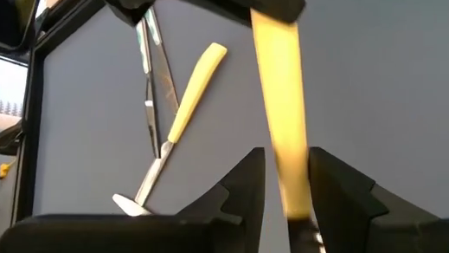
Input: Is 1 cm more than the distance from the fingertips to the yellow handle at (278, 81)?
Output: No
